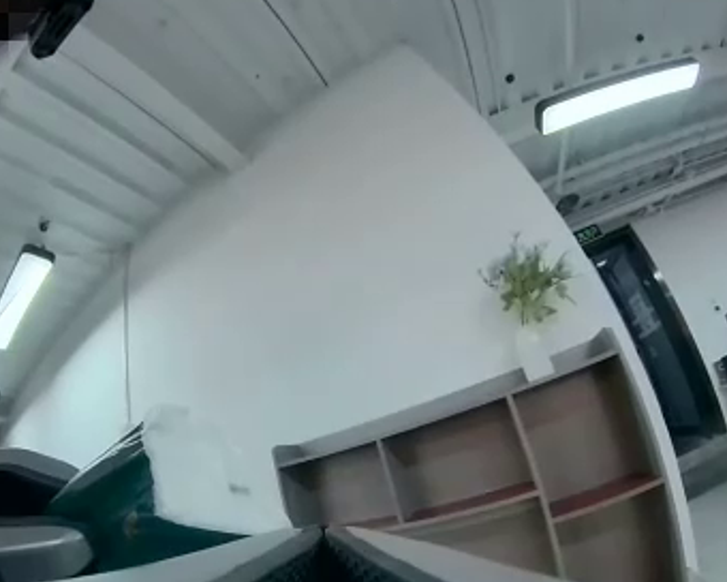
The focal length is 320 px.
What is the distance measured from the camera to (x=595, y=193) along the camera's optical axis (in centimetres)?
277.9

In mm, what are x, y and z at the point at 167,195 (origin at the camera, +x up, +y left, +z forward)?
(637, 1182, 1824)

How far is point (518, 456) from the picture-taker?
686mm

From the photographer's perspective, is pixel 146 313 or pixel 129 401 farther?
pixel 146 313

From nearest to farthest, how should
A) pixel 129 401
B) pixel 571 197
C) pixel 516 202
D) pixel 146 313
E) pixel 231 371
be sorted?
pixel 516 202 → pixel 231 371 → pixel 129 401 → pixel 146 313 → pixel 571 197

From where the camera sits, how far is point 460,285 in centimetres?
92.3

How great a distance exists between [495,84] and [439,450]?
2.019 m

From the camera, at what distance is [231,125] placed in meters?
1.614

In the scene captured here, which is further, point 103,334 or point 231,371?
point 103,334

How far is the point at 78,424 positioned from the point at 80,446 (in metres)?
0.158

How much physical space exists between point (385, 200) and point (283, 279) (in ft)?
1.520

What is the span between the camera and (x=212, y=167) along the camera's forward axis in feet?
5.728

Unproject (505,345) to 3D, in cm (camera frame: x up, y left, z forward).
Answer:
(-13.1, -37.4, 81.1)

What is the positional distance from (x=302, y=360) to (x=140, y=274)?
136.3 centimetres

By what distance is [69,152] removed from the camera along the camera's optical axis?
1.317 meters

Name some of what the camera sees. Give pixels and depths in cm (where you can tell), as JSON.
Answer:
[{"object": "pack", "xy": [127, 506]}, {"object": "shelf", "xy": [501, 476], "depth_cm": 68.1}]

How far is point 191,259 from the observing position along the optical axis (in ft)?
4.941

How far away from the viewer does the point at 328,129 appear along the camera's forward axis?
1.430 metres
